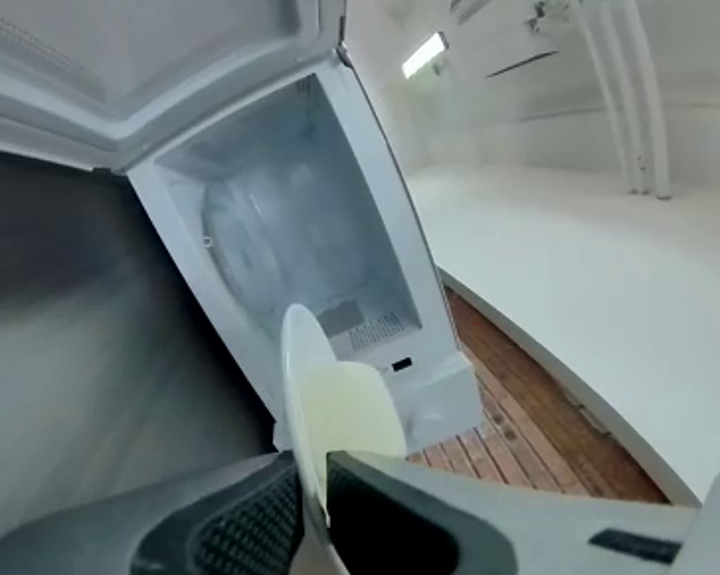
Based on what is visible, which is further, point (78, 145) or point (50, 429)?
point (78, 145)

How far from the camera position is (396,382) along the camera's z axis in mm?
330

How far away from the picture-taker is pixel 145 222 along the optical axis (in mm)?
263

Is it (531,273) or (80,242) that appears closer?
(80,242)

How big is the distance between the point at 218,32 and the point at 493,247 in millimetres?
1695

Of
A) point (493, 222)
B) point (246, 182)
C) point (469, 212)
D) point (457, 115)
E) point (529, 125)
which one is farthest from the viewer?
point (457, 115)

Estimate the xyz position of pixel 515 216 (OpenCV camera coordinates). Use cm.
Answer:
(102.1, -46.7, 189.1)

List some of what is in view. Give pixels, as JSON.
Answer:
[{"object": "plate", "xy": [311, 406]}]

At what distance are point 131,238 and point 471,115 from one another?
4054 millimetres

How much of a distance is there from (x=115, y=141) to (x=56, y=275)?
0.399 feet

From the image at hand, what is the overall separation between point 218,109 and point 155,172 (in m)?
0.09

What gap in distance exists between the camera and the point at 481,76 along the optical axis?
2.47 metres

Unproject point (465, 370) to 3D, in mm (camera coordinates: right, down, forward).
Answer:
(116, 89, 316)

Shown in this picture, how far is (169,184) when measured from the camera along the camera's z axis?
0.849 ft

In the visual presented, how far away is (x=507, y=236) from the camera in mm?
1698

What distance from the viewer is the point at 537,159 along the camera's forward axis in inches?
106.43

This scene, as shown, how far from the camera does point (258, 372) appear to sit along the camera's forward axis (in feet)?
1.04

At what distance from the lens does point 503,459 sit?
77.1cm
